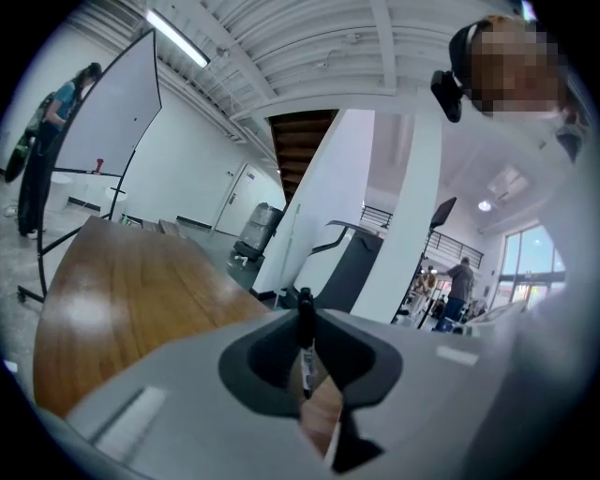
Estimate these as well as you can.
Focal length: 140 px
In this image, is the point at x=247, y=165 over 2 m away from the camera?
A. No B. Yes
B
